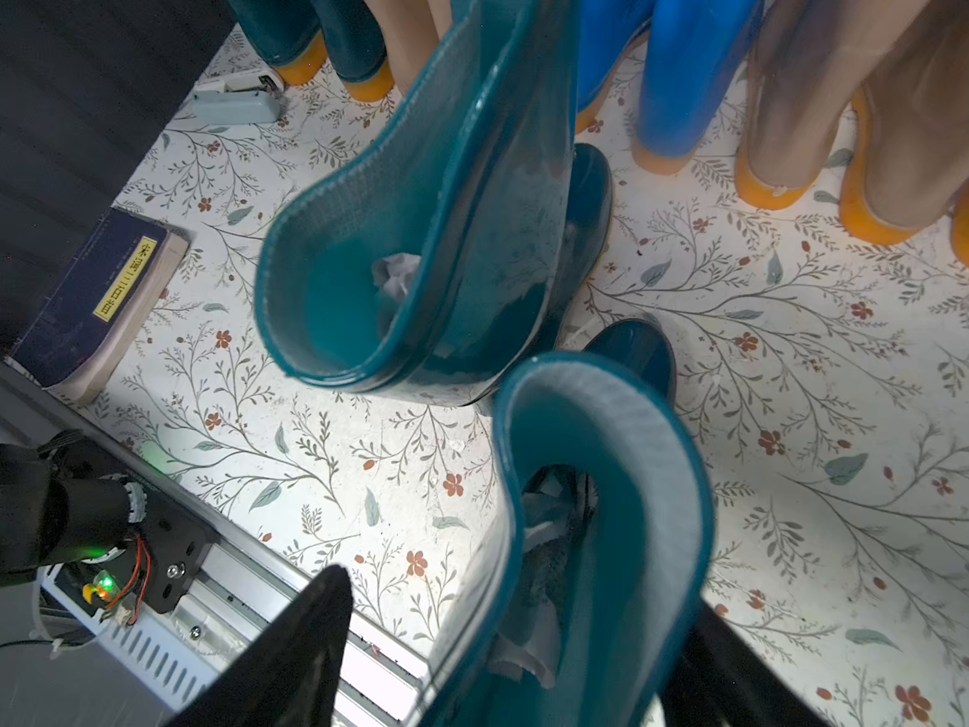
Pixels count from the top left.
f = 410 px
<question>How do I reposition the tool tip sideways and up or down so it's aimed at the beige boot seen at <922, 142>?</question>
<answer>278 mm to the right, 85 mm up.</answer>
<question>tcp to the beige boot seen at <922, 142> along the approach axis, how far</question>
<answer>Roughly 242 mm.</answer>
